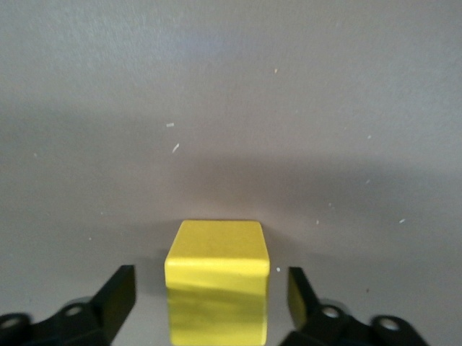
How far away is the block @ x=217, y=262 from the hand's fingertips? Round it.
0.04 metres
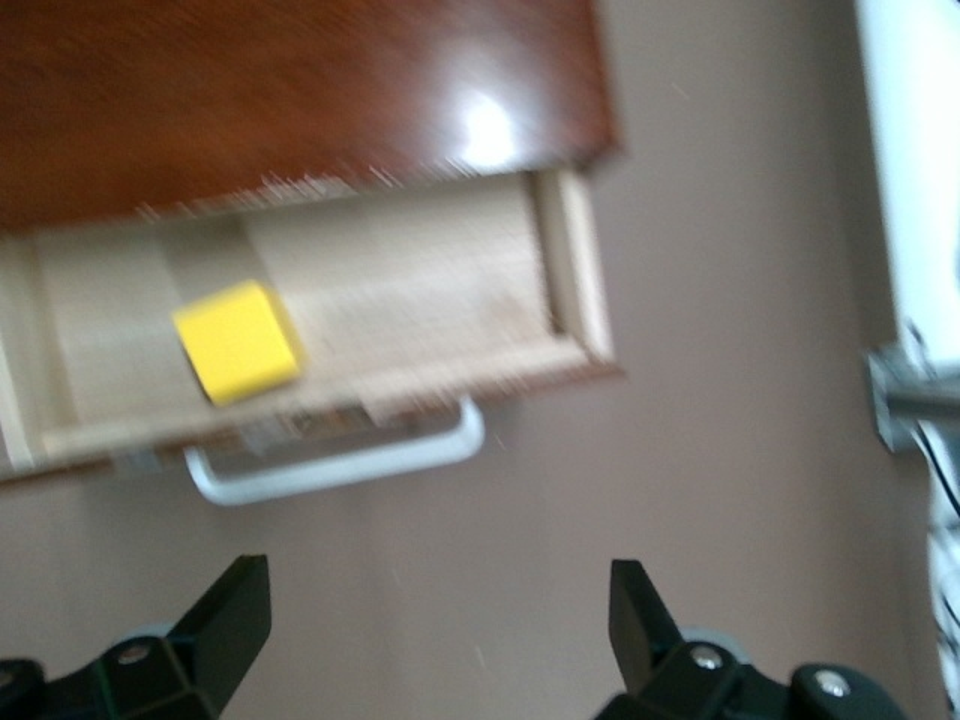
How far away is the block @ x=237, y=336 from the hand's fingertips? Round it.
0.22 metres
